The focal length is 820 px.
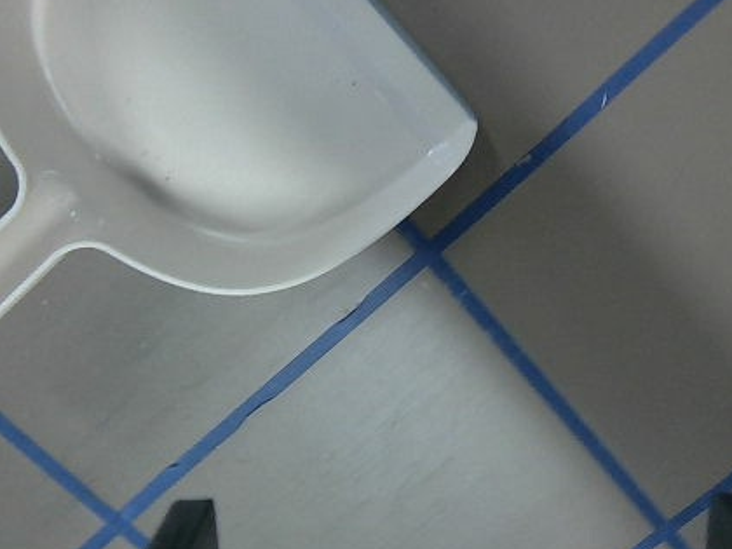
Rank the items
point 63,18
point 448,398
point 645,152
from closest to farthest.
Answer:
1. point 63,18
2. point 645,152
3. point 448,398

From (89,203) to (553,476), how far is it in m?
0.303

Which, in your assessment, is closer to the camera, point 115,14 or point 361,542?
point 115,14

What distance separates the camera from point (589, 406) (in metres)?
0.473

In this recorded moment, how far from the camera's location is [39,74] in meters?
0.415

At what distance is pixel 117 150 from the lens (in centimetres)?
42.1

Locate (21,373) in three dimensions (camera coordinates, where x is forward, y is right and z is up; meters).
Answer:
(0.455, -0.189, -0.055)

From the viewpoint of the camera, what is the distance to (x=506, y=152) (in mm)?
432

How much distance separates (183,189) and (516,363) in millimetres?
207

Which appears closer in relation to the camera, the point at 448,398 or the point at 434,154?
the point at 434,154

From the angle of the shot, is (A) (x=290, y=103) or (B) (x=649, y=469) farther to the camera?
(B) (x=649, y=469)

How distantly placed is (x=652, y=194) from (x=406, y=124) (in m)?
0.140

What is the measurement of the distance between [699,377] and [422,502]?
0.592 feet

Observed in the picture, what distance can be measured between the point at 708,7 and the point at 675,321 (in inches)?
6.69

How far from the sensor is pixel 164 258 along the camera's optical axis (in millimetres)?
394

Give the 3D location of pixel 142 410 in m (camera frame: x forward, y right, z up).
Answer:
(0.463, -0.126, -0.077)

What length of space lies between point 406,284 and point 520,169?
0.087m

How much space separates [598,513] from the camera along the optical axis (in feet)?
1.613

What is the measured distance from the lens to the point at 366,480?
0.480m

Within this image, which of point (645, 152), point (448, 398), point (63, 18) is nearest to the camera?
point (63, 18)

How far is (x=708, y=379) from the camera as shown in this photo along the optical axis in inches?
18.54

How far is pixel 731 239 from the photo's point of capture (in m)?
0.449

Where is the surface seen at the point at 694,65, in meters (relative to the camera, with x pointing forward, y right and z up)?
(0.423, 0.172, 0.109)
